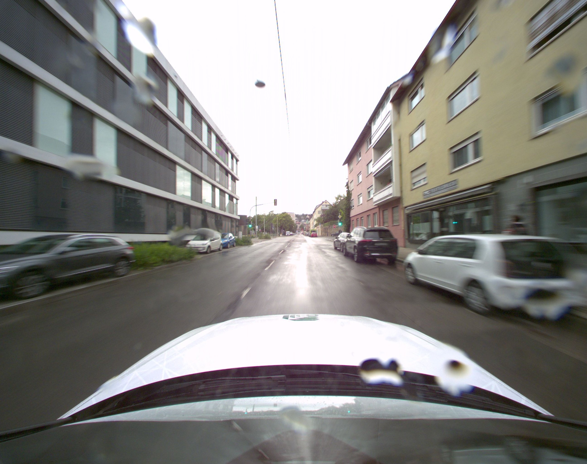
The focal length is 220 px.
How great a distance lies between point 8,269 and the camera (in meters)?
5.16

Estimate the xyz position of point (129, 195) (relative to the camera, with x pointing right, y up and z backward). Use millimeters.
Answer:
(-11465, 2367, -14967)

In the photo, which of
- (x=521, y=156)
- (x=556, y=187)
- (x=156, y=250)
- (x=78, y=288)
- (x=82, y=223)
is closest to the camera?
(x=78, y=288)

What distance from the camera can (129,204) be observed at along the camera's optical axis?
1501cm

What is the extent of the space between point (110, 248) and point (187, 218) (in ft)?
50.9

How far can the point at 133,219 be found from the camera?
50.0 ft

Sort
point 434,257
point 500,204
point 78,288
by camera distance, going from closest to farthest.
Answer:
point 434,257 → point 78,288 → point 500,204

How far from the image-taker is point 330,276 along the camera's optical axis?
7367mm

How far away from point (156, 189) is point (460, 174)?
796 inches

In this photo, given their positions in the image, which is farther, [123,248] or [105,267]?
[123,248]

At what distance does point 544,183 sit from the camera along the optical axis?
6.85m

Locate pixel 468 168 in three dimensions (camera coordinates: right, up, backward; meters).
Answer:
(7.87, 2.81, -10.08)

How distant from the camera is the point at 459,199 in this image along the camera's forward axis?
10825 millimetres

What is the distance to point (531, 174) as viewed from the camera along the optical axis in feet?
24.4

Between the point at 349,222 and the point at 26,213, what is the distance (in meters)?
31.9

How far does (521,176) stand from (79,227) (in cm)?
1995

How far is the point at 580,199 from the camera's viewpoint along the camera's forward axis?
7.32m

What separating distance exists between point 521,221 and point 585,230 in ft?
7.89

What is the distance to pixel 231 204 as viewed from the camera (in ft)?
121

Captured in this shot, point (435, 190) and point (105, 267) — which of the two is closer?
point (105, 267)

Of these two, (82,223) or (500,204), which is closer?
(500,204)

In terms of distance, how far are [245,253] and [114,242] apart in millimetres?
8843

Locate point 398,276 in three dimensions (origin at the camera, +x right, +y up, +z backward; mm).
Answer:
(3368, -1521, -7366)
